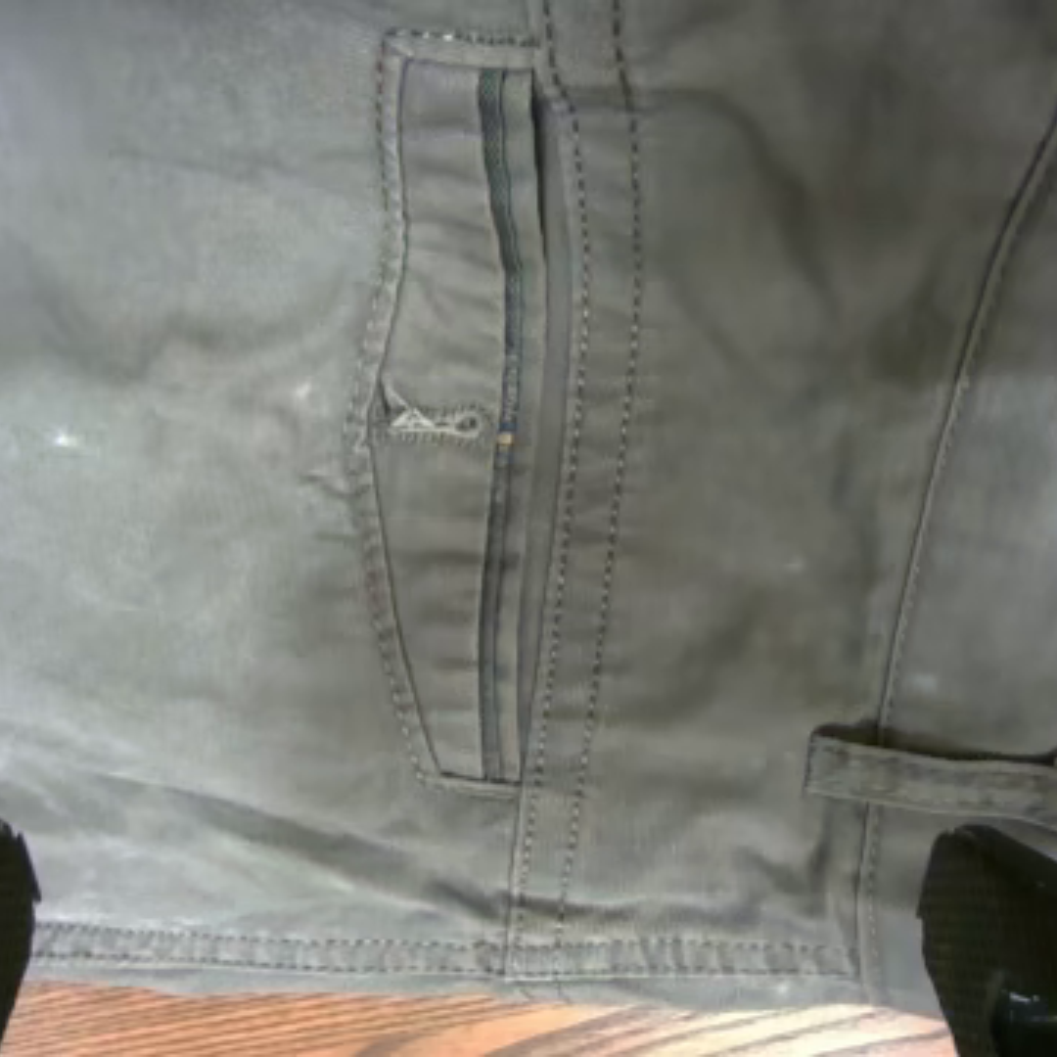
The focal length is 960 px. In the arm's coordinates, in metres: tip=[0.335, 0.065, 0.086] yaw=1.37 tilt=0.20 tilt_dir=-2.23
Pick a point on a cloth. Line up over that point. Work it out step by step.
Cloth: at (436, 459)
Spot straight below the gripper: (566, 551)
Gap right in the image ≈ -0.025 m
Gap up in the image ≈ 0.016 m
Image right, in the arm's axes = (cos(yaw), sin(yaw)) = (cos(1.37), sin(1.37)) = (0.199, 0.980)
Image up, in the arm's axes = (-sin(yaw), cos(yaw)) = (-0.980, 0.199)
Move = gap right × image right + gap up × image up = -0.025 × (0.199, 0.980) + 0.016 × (-0.980, 0.199) = (-0.021, -0.021) m
New position = tip + move = (0.335, 0.065) + (-0.021, -0.021) = (0.314, 0.044) m
Distance to move = √((-0.021)² + (-0.021)²) = 0.030 m
Lined up already (within 0.02 m)? 0.030 ≥ 0.02, so no
